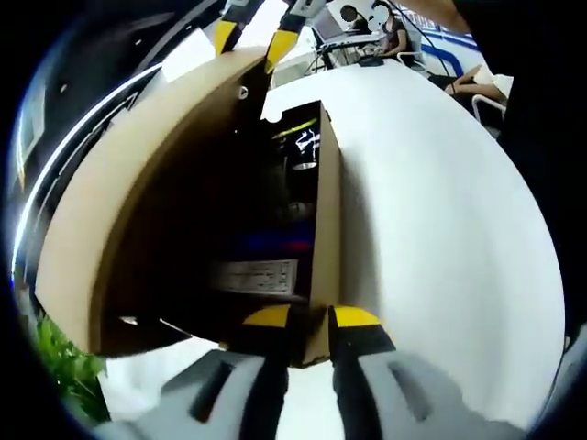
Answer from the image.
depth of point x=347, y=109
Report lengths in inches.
14.3in
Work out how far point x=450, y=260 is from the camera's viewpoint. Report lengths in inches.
5.8in
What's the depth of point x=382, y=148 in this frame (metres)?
0.262m
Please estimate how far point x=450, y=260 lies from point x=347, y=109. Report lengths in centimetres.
36.2cm
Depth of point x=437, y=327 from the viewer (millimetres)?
123mm
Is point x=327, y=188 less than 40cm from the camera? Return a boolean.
true
